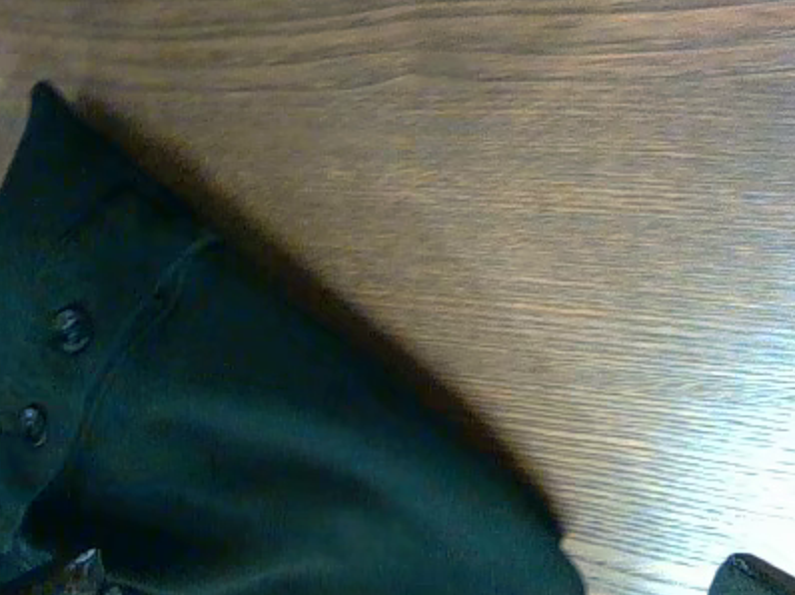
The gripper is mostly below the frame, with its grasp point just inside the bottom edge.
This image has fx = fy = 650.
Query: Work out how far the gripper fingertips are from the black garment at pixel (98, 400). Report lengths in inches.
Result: The black garment is located 5.0 inches from the end effector's fingertips.
